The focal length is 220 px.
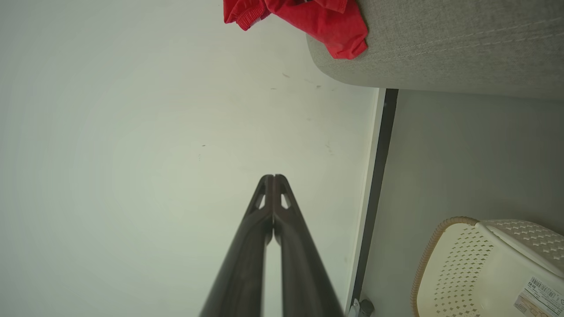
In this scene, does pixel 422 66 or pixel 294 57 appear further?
pixel 294 57

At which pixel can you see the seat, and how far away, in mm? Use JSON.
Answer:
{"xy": [462, 48], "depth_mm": 142}

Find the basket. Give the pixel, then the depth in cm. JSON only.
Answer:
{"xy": [480, 268], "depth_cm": 41.8}

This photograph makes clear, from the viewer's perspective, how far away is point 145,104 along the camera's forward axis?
1.804 feet

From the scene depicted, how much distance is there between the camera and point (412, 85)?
256 millimetres

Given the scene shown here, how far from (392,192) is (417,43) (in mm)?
612

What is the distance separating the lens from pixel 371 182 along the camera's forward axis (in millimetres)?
739

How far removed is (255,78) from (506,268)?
2.277ft

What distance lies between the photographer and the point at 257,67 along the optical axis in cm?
55.3

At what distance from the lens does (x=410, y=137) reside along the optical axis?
0.607 m

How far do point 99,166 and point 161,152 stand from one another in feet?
0.606

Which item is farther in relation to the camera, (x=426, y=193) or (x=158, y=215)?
(x=158, y=215)

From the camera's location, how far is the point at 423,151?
0.566 m

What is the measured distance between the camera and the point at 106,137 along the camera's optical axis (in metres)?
0.567

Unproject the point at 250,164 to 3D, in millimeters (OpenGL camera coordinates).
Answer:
(-105, 37, -668)

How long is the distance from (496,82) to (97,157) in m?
0.821

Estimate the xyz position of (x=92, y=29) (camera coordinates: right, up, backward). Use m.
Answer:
(-0.444, 0.342, -0.455)

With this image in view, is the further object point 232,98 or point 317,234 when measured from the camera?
point 317,234

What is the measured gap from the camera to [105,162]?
0.594m

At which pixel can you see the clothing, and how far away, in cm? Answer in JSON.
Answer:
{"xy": [317, 20], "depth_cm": 22.1}
